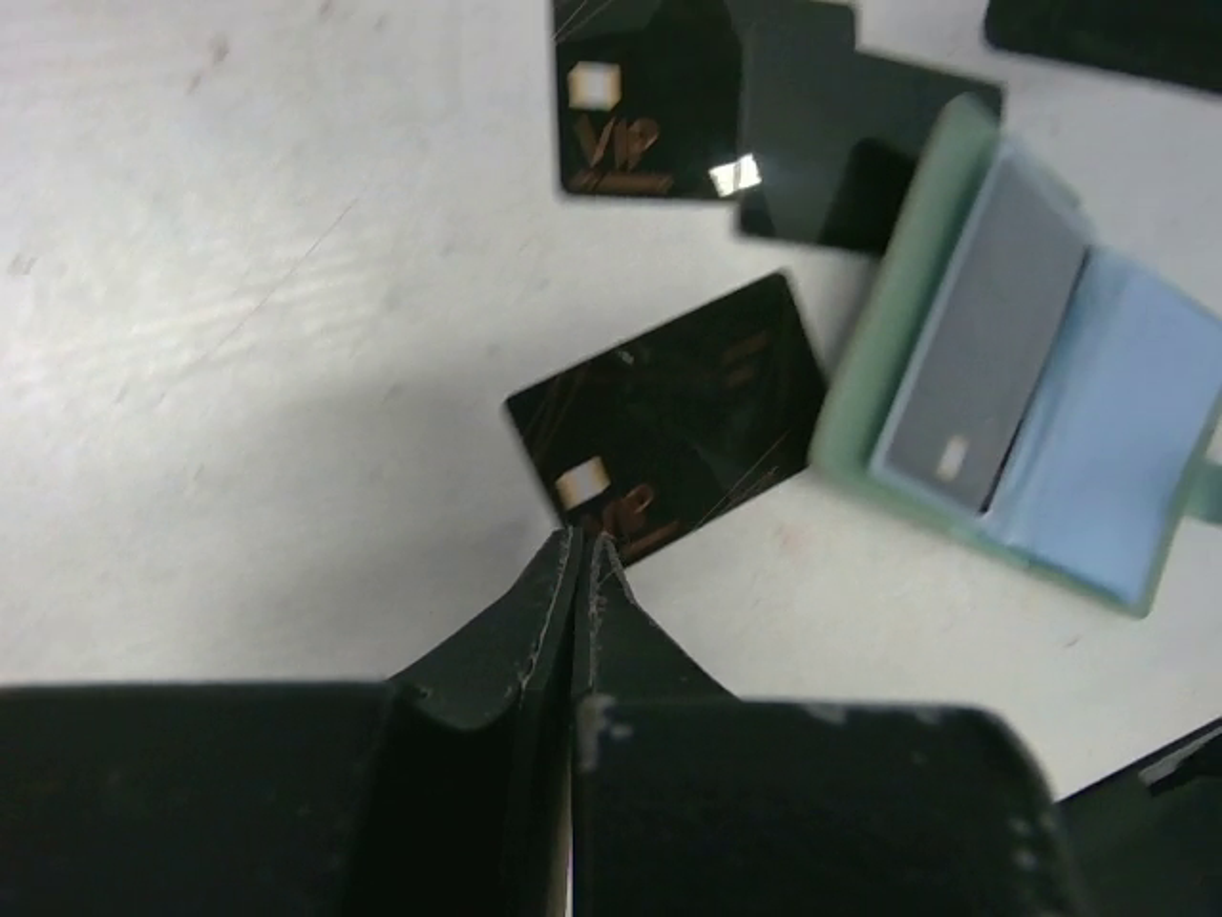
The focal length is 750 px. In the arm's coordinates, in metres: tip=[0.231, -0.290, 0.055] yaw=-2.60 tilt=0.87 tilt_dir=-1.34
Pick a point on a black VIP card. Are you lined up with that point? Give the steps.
Black VIP card: at (676, 425)
Where the gripper would land if it went straight down: (534, 524)
Offset right in the image ≈ 0.037 m
Offset up in the image ≈ 0.024 m
Image right, in the arm's axes = (cos(yaw), sin(yaw)) = (cos(-2.60), sin(-2.60)) = (-0.857, -0.516)
Image up, in the arm's axes = (-sin(yaw), cos(yaw)) = (0.516, -0.857)
Move = offset right · image right + offset up · image up = 0.037 · (-0.857, -0.516) + 0.024 · (0.516, -0.857) = (-0.019, -0.040) m
Goal = tip + move = (0.231, -0.290) + (-0.019, -0.040) = (0.212, -0.330) m
Length of the move = √((-0.019)² + (-0.040)²) = 0.044 m
Lined up (within 0.02 m)? 0.044 ≥ 0.02, so no
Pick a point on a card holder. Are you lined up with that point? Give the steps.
Card holder: at (1104, 469)
Where the gripper would land if it went straight down: (534, 524)
Offset right in the image ≈ 0.179 m
Offset up in the image ≈ 0.012 m
Image right, in the arm's axes = (cos(yaw), sin(yaw)) = (cos(-2.60), sin(-2.60)) = (-0.857, -0.516)
Image up, in the arm's axes = (-sin(yaw), cos(yaw)) = (0.516, -0.857)
Move = offset right · image right + offset up · image up = 0.179 · (-0.857, -0.516) + 0.012 · (0.516, -0.857) = (-0.147, -0.103) m
Goal = tip + move = (0.231, -0.290) + (-0.147, -0.103) = (0.084, -0.393) m
Length of the move = √((-0.147)² + (-0.103)²) = 0.179 m
Lined up (within 0.02 m)? 0.179 ≥ 0.02, so no
